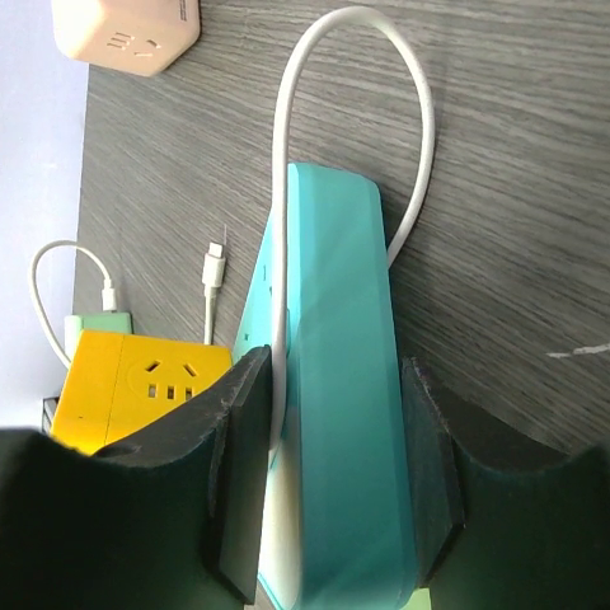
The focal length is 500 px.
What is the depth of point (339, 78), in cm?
18.9
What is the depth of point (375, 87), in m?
0.176
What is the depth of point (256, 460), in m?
0.100
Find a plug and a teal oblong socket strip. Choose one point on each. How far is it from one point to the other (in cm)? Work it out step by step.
Plug: pixel (137, 37), depth ≈ 24.7 cm
Teal oblong socket strip: pixel (338, 552), depth ≈ 11.0 cm
Difference in the image plane ≈ 21.6 cm
Depth difference = 24.7 - 11.0 = 13.7 cm
Distance = √(difference in the image plane² + depth difference²) = √(21.6² + 13.7²) = 25.6 cm
